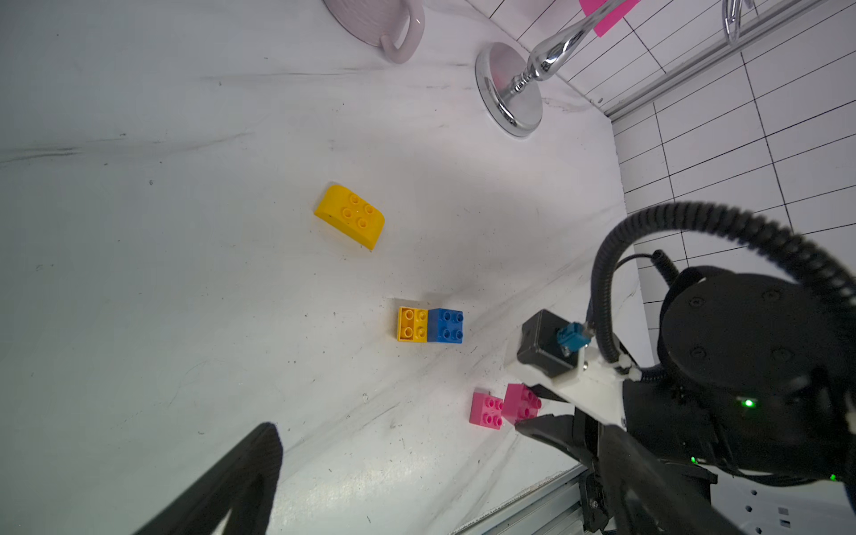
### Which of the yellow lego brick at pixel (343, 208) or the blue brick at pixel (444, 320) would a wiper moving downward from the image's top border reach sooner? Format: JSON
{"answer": "the yellow lego brick"}

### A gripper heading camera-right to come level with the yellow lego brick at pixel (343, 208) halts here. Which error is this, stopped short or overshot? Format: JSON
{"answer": "overshot"}

